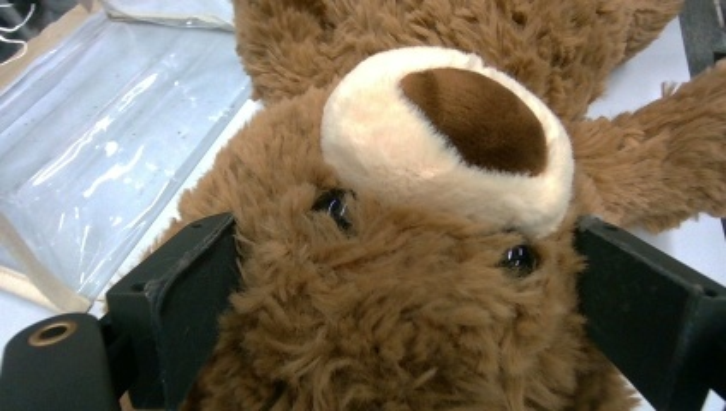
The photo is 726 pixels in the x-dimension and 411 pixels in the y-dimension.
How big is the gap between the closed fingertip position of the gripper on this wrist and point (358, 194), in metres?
0.039

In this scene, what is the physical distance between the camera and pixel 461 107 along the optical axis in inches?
2.96

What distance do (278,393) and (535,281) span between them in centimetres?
5.6

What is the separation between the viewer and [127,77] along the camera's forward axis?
294 millimetres

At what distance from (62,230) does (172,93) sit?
4.74 inches

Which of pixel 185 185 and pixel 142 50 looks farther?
pixel 142 50

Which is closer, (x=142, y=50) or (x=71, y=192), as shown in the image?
(x=71, y=192)

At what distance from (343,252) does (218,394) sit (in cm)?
3.7

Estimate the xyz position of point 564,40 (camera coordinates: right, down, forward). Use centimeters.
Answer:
(7.6, -6.2, 13.8)

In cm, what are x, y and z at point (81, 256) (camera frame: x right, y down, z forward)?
(-15.8, 2.9, 20.7)

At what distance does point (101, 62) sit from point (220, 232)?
0.327m

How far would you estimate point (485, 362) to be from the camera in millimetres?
67

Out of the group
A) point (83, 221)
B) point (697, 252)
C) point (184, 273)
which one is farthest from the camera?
point (83, 221)

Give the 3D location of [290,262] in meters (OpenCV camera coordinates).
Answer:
(-0.014, 0.012, 0.075)

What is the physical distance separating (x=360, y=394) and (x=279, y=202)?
4.2 cm

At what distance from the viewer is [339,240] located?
0.075m

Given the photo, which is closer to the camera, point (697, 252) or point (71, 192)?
point (697, 252)

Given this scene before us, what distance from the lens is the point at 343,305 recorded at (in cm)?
7.0

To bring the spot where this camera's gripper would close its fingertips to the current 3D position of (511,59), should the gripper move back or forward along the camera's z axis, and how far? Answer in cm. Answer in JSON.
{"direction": "forward", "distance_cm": 2.0}

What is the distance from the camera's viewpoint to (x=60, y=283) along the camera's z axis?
19.8 centimetres

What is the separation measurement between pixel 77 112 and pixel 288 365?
0.306m

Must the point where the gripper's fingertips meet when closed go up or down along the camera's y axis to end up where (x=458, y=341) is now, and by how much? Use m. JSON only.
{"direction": "down", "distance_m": 0.018}

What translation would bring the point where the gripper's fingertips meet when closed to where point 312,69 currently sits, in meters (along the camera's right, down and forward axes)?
(-0.029, -0.058, 0.029)

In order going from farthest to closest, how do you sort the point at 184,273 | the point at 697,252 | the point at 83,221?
1. the point at 83,221
2. the point at 697,252
3. the point at 184,273

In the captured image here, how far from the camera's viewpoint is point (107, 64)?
309mm

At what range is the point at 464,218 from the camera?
0.240ft

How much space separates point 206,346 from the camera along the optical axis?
0.070 meters
